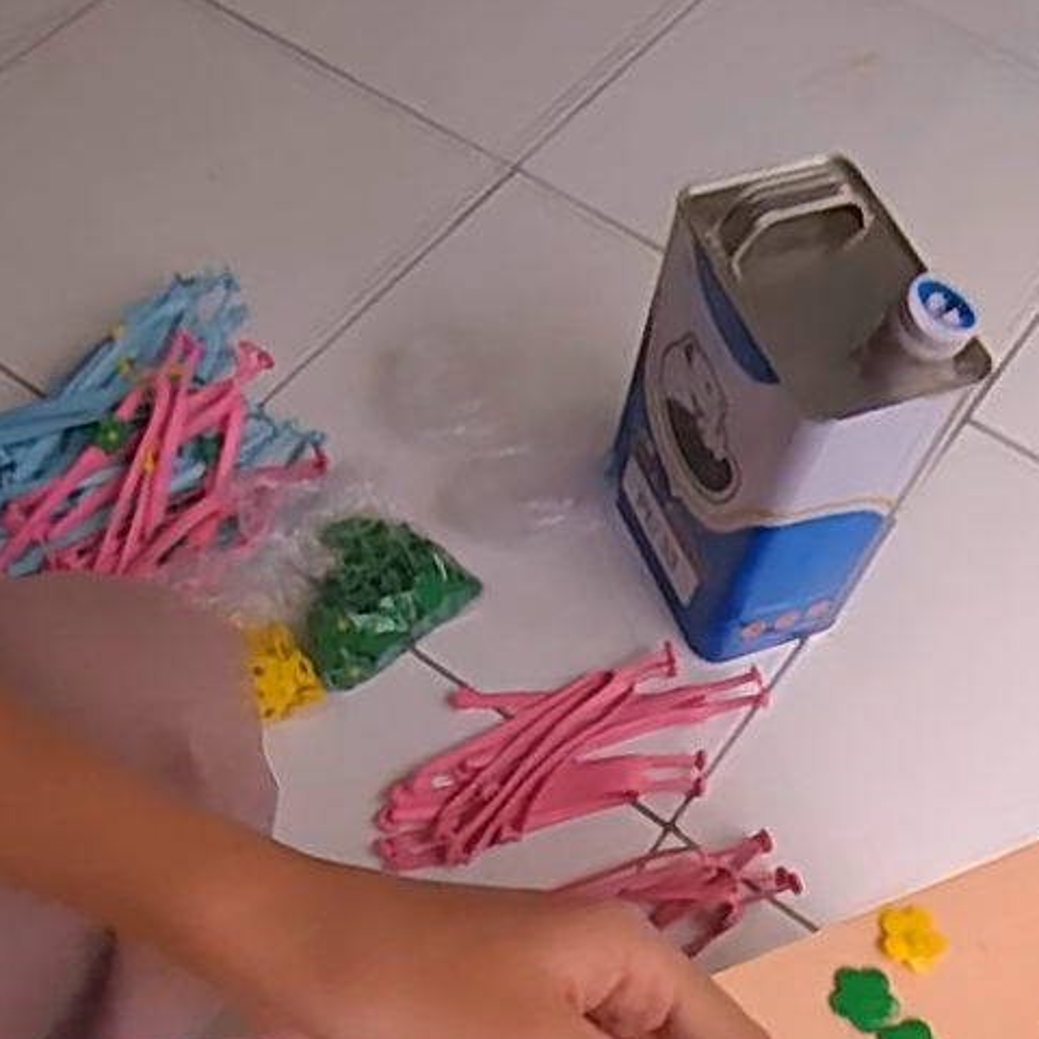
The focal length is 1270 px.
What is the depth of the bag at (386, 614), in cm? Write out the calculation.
Opposite edges: (299, 649), (439, 545)
Actual size ≈ 11.0 cm
Apparent size = √((439 − 299)² + (649 − 545)²) = 174 px
Depth = focal length × actual size / apparent size = 1270 × 11.0 / 174 = 80.3 cm
